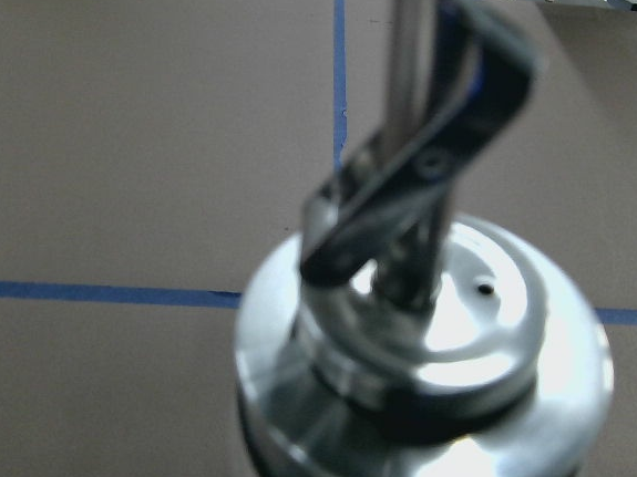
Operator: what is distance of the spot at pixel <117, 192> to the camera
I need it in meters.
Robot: approximately 0.318 m
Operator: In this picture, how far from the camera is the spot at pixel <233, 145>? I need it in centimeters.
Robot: approximately 35.4 cm
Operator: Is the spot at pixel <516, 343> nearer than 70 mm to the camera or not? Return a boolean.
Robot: false
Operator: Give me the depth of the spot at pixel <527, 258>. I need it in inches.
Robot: approximately 6.5 in
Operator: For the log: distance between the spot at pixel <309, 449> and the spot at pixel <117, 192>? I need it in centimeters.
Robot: approximately 22.8 cm
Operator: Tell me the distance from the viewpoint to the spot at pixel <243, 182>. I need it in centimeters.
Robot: approximately 33.3 cm
